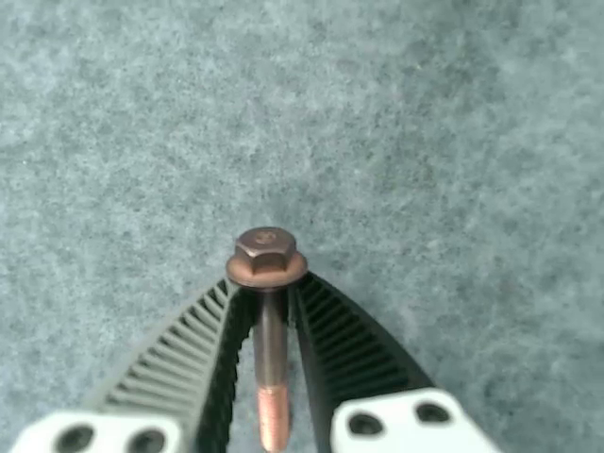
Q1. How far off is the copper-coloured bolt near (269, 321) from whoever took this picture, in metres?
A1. 0.119 m.

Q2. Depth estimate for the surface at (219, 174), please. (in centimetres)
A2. 14.9 cm.

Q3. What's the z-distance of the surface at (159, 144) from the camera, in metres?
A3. 0.148 m.

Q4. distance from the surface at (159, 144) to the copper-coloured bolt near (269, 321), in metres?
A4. 0.074 m.

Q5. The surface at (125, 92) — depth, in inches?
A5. 5.8 in.

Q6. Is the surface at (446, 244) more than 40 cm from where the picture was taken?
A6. No.

